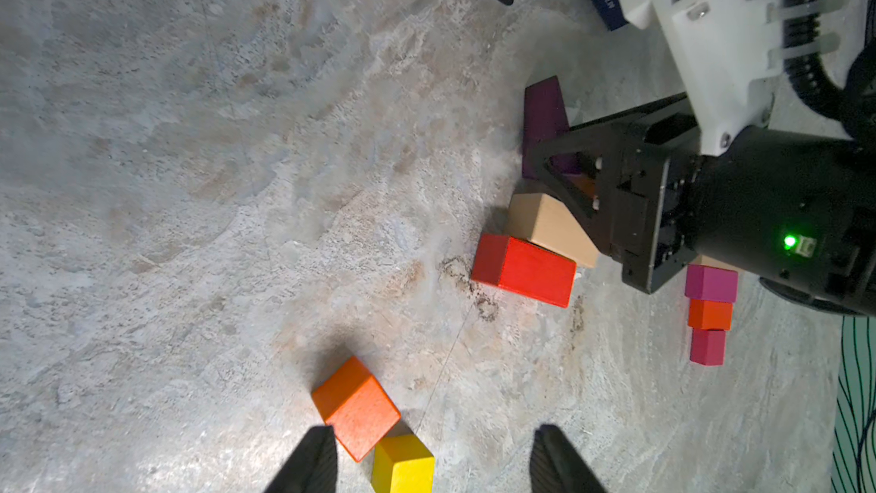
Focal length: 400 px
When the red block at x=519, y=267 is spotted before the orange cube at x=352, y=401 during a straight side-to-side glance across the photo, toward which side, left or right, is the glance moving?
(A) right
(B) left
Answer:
(B) left
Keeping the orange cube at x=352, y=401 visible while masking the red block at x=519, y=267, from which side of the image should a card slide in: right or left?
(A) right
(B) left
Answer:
(A) right
